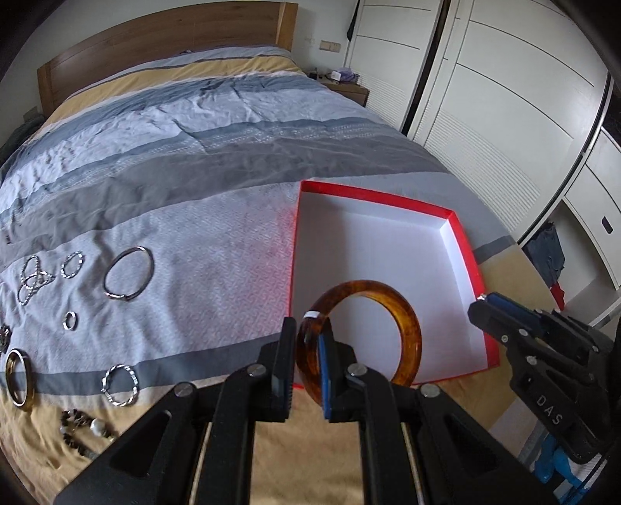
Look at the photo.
how far away is the spot at <309, 176> from the camera in this shot 32.0cm.
how far away is the spot at <343, 448> from the camera in this shot 14.3cm.
how far away is the spot at <141, 138> from the camera in this shot 38.3cm.
how far away is the spot at <313, 315> from the camera in this shot 11.3cm.
